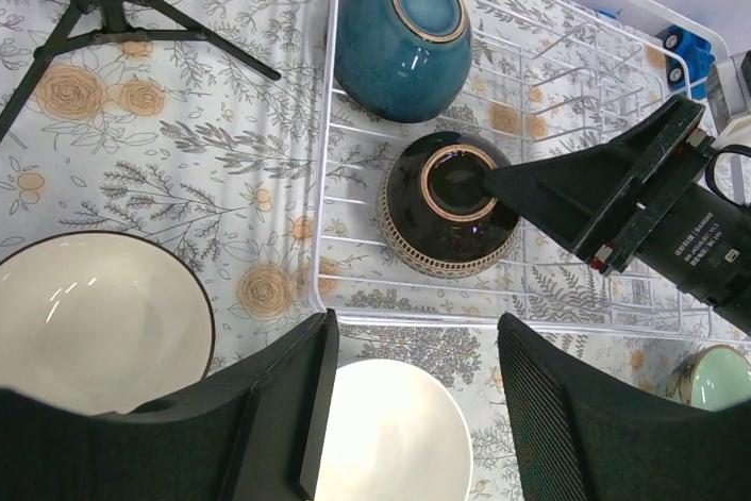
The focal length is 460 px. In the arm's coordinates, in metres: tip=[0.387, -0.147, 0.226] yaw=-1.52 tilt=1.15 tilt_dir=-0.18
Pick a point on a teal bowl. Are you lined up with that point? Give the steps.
Teal bowl: pixel (404, 37)
Spot straight below the gripper: (287, 341)
Error right in the picture ≈ 0.049 m
Error up in the picture ≈ 0.207 m
Picture right, in the arm's axes = (cos(yaw), sin(yaw)) = (cos(-1.52), sin(-1.52)) = (0.051, -0.999)
Picture up, in the arm's axes = (-sin(yaw), cos(yaw)) = (0.999, 0.051)
Move = error right × picture right + error up × picture up = 0.049 × (0.051, -0.999) + 0.207 × (0.999, 0.051) = (0.209, -0.038) m
Target = tip + move = (0.387, -0.147) + (0.209, -0.038) = (0.596, -0.185) m
Length of the move = √(0.209² + (-0.038)²) = 0.212 m
Lined up (within 0.02 m)? 0.212 ≥ 0.02, so no
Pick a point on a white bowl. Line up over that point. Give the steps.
White bowl: pixel (92, 335)
Spot straight below the gripper: (287, 341)
Error right in the picture ≈ -0.119 m
Error up in the picture ≈ 0.001 m
Picture right, in the arm's axes = (cos(yaw), sin(yaw)) = (cos(-1.52), sin(-1.52)) = (0.051, -0.999)
Picture up, in the arm's axes = (-sin(yaw), cos(yaw)) = (0.999, 0.051)
Move = error right × picture right + error up × picture up = -0.119 × (0.051, -0.999) + 0.001 × (0.999, 0.051) = (-0.005, 0.119) m
Target = tip + move = (0.387, -0.147) + (-0.005, 0.119) = (0.382, -0.028) m
Length of the move = √((-0.005)² + 0.119²) = 0.119 m
Lined up before the move (within 0.02 m)? 0.119 ≥ 0.02, so no
